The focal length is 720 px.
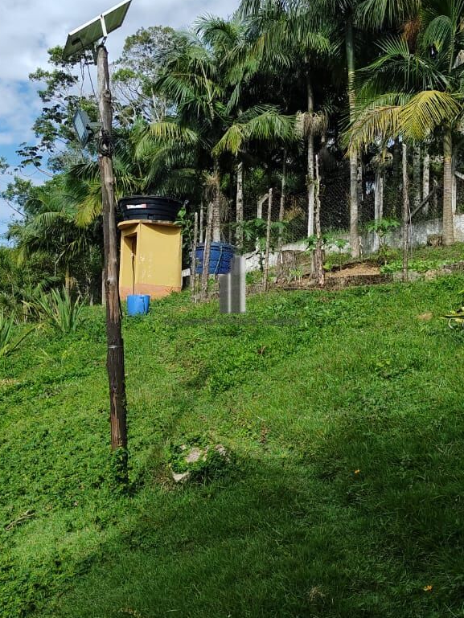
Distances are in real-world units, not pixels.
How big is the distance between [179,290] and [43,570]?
17.0 metres

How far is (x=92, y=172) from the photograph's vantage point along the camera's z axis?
90.3 feet

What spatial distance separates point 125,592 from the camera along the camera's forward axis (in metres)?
5.02

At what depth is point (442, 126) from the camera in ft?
56.8

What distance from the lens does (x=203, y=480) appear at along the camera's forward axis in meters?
6.44

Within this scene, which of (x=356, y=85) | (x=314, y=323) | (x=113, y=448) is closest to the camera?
(x=113, y=448)

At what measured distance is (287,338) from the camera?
399 inches

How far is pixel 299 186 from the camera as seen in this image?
26461 millimetres

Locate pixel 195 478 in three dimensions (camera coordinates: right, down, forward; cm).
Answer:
(-33, 153, 651)

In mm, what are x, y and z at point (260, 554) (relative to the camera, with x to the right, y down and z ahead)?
(193, 1637, 4811)

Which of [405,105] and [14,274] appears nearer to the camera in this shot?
[405,105]

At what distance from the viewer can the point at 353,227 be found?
773 inches

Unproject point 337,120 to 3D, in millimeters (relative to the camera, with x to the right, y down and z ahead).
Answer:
(3793, -6806, 25800)

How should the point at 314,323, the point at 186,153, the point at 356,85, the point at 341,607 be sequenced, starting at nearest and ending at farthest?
the point at 341,607 → the point at 314,323 → the point at 356,85 → the point at 186,153

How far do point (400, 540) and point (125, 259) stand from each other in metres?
19.6

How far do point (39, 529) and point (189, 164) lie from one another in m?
20.3

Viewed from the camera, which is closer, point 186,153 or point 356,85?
point 356,85

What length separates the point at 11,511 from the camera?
24.1 feet

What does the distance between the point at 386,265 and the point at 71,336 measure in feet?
21.9

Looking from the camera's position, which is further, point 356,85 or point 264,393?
point 356,85

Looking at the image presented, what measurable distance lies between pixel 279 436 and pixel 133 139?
22261 millimetres

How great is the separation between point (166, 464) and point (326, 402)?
5.69 feet

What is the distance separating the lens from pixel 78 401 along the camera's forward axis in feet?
33.0
